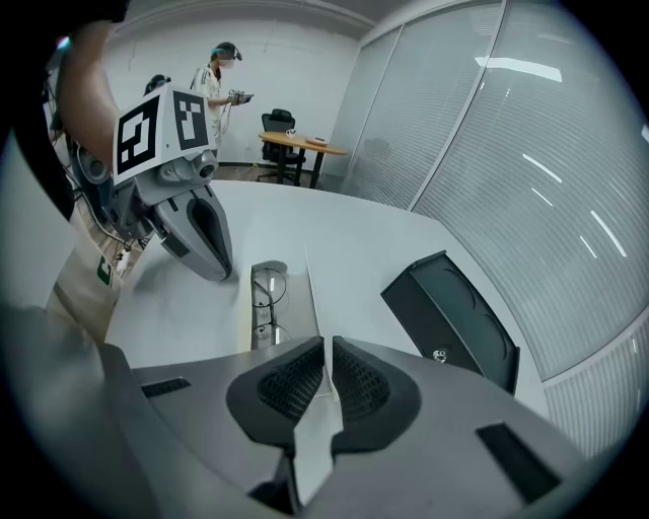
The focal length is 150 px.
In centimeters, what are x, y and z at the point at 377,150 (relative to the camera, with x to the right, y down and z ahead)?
(45.2, -97.5, 114.3)

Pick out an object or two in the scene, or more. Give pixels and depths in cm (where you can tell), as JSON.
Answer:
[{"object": "person", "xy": [218, 76]}, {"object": "case", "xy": [451, 315], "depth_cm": 16.4}]

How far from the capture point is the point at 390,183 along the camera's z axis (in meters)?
1.037

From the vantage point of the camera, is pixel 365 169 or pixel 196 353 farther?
pixel 365 169

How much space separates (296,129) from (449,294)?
2.804 m

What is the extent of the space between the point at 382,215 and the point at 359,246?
9.06 inches

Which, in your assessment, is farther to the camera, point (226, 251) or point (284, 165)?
point (284, 165)

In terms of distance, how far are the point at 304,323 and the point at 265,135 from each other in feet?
5.471

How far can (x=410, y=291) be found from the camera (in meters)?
0.204

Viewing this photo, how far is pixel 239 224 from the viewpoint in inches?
10.77

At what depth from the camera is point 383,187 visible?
3.666ft

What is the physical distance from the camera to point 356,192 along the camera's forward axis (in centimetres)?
150.4

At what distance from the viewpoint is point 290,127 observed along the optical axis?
5.460ft

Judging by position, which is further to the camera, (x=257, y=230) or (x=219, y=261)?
(x=257, y=230)

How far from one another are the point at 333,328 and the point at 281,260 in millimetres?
133

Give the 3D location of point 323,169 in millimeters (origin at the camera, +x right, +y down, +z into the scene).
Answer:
(-38, -1550, 2374)

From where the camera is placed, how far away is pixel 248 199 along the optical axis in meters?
0.341

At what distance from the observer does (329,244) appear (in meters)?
0.304
